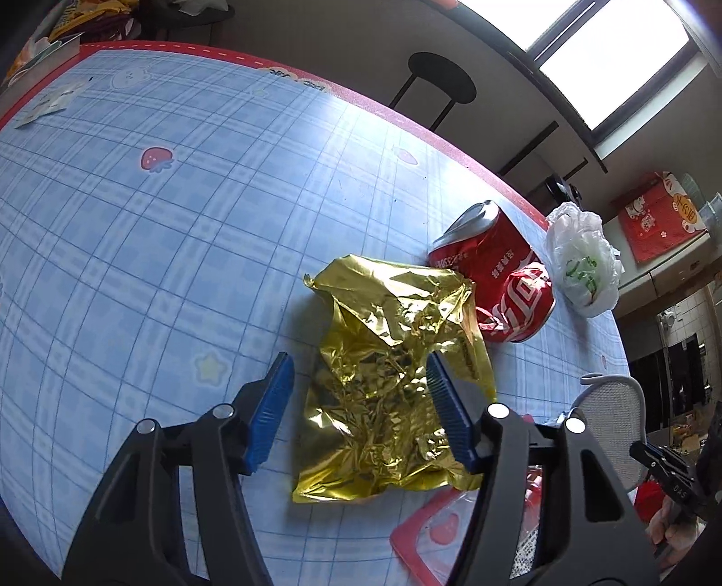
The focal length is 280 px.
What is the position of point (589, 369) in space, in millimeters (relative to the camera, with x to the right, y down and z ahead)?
(318, 112, 278)

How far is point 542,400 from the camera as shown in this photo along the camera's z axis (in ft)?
0.668

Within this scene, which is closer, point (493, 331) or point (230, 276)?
point (230, 276)

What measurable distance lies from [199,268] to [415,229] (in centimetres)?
15.7

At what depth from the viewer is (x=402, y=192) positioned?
0.225 m

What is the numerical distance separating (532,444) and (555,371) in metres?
0.233

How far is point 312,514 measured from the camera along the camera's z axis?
0.327ft

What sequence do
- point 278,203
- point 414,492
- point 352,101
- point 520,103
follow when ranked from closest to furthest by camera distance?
point 414,492 → point 278,203 → point 352,101 → point 520,103

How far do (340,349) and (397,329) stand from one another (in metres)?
0.028

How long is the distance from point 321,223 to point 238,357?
9.8cm

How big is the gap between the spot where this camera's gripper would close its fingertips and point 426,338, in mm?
33

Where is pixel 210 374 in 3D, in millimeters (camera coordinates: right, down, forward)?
(-69, 39, 109)

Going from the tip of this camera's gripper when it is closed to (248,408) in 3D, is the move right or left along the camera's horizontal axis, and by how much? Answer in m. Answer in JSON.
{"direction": "left", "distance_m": 0.033}

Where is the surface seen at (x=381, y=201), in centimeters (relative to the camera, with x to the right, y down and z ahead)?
(1.5, -6.8, 20.8)

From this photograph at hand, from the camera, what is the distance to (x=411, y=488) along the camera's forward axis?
108mm

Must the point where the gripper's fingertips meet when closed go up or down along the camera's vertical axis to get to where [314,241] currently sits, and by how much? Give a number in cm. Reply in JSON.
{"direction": "up", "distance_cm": 6.4}

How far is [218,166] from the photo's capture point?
155 millimetres

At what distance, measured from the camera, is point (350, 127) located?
239mm

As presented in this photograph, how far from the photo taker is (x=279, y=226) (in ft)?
0.518

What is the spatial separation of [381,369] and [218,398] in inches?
3.00

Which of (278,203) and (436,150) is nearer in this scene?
(278,203)

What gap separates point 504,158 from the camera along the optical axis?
1122mm

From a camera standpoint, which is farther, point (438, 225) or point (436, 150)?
point (436, 150)

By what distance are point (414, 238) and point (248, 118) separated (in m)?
0.171

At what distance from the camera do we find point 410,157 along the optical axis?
26.0 centimetres

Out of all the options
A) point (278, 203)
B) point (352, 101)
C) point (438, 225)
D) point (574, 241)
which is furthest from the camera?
point (574, 241)

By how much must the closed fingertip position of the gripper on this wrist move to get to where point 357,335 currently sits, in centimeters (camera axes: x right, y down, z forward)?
(-0.2, -1.4, -0.4)
